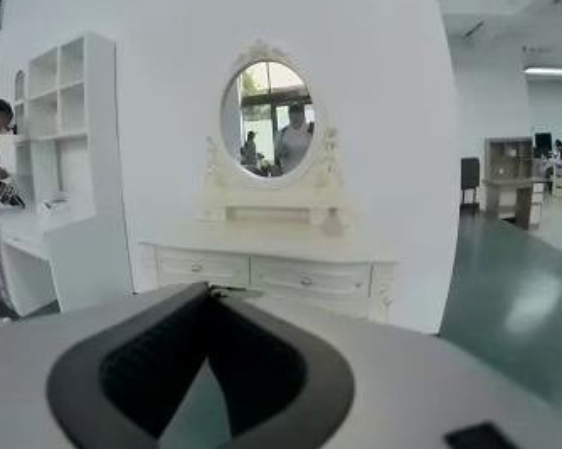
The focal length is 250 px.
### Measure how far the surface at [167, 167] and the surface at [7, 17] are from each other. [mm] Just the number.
2967

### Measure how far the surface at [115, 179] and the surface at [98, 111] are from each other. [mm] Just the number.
447

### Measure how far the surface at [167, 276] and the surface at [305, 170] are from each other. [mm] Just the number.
764

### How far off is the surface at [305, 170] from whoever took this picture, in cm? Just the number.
117.5

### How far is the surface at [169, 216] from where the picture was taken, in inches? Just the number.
55.2

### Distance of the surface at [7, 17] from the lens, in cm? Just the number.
109.7

